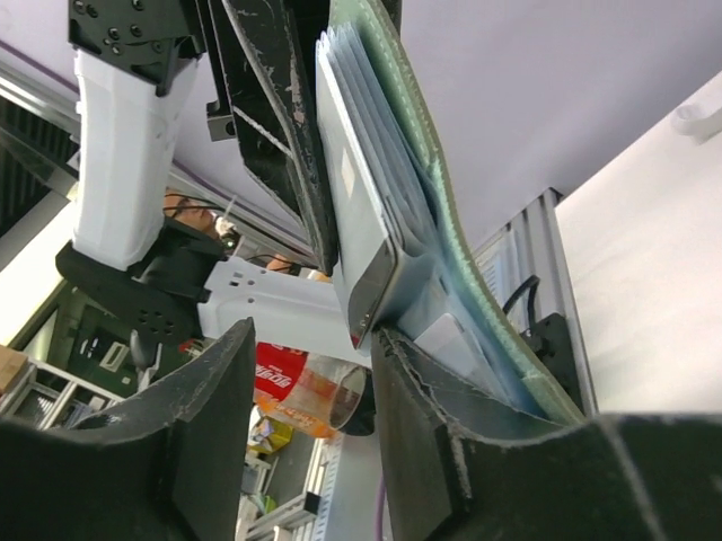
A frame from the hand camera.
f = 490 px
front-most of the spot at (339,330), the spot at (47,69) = The spot at (339,330)
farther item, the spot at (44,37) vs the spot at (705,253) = The spot at (44,37)
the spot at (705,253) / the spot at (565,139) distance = 10 inches
